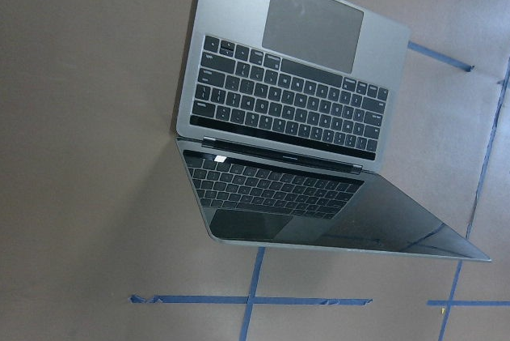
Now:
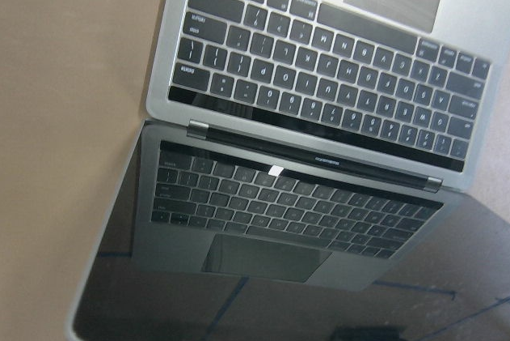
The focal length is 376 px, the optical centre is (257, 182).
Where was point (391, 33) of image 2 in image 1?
[326, 74]
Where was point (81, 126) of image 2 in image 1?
[134, 143]
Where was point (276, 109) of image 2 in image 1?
[257, 126]
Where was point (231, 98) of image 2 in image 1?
[229, 121]
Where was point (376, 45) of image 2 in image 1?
[317, 83]
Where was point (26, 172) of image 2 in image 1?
[100, 175]
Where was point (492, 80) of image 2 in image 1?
[390, 100]
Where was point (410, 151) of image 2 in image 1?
[341, 148]
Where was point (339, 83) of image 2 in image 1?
[295, 107]
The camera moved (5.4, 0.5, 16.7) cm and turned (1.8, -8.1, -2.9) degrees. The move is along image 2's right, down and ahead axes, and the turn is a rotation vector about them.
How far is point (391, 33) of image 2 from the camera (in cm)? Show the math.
In image 1: (326, 74)
Lens distortion: small
With the camera's turn undone = (326, 74) rotated by (-1.8, 8.1, 2.9) degrees = (387, 88)
Disparity in y = 88 - 33 = 55 px
Pixels from centre = 88 - 182 = -94 px
Depth = (focal length × move down - pixels from centre × move ahead) / disparity = (376 × 0.5 - (-94) × 16.7) / 55 = (188 - (-1569.8)) / 55 = 1757.8 / 55 = 32.0 cm
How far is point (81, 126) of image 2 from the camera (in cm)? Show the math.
In image 1: (134, 143)
Lens distortion: small
With the camera's turn undone = (134, 143) rotated by (-1.8, 8.1, 2.9) degrees = (193, 151)
Disparity in x = 193 - 81 = 112 px
Pixels from centre = 193 - 257 = -64 px
Depth = (focal length × move right - pixels from centre × move ahead) / disparity = (376 × 5.4 - (-64) × 16.7) / 112 = (2030.4 - (-1068.8)) / 112 = 3099.2 / 112 = 27.7 cm
